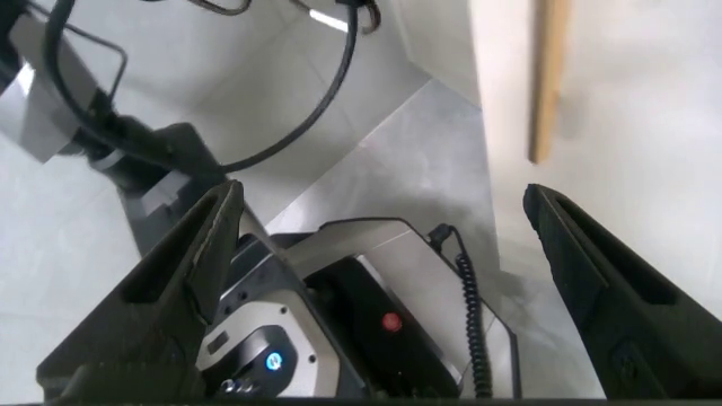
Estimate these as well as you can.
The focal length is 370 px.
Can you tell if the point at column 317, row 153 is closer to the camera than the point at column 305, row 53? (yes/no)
No.

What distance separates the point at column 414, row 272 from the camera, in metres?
0.723 m.

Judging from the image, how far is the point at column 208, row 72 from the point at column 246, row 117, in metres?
0.126 m.

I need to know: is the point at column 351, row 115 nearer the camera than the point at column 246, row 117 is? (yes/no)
No.

